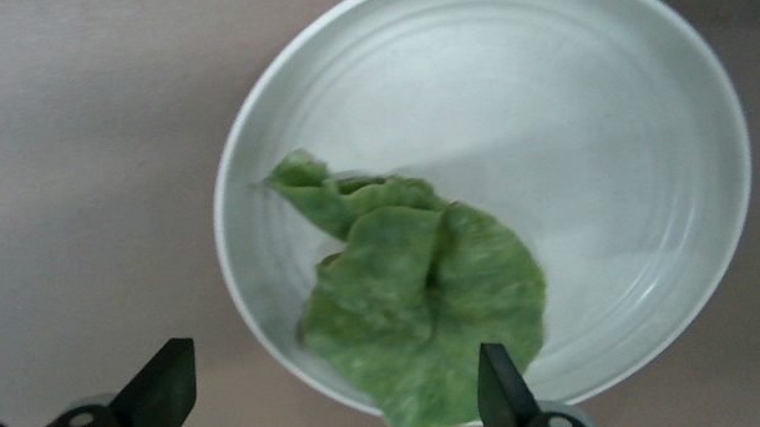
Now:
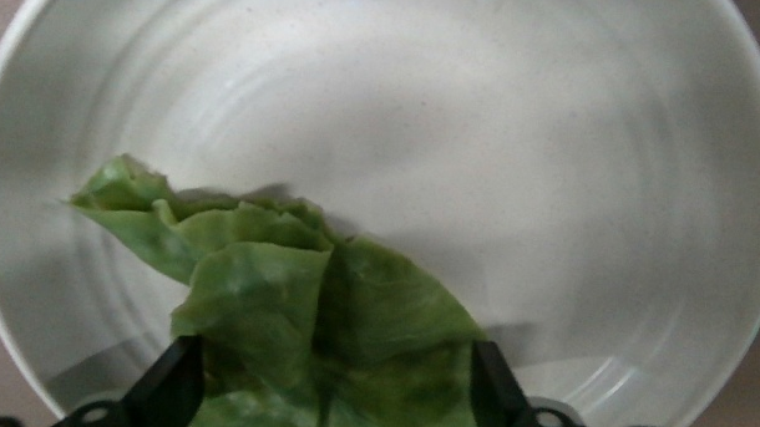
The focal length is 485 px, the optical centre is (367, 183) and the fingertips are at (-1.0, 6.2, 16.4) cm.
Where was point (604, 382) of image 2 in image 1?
[634, 294]
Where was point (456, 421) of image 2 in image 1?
[523, 333]
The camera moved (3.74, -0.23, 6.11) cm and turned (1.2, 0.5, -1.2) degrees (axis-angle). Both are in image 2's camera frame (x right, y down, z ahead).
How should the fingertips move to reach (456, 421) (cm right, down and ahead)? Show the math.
Same point in image 1: (523, 333)
Lens distortion: small
With the camera's turn undone = (523, 333) rotated by (-1.2, -0.5, 1.2) degrees = (516, 347)
Shift in y = 347 − 421 = -74 px
Pixels from centre = 347 − 183 = 164 px
Depth = (focal length × move down − pixels from centre × move ahead) / shift = (485 × (-0.23) − 164 × 6.11) / (-74) = (-111.55 − 1002.04) / (-74) = -1113.59 / (-74) = 15.0 cm
Right of the camera = (x − centre x) × depth / focal length = (456 − 367) × 15.0 / 485 = 2.8 cm
Down from the camera = (y − centre y) × depth / focal length = (421 − 183) × 15.0 / 485 = 7.4 cm
From the fingertips = (right, down, depth) − fingertips = (2.8, 7.4, 15.0) − (-1.0, 6.2, 16.4) = (3.8, 1.2, -1.4) cm
Between the fingers? maybe
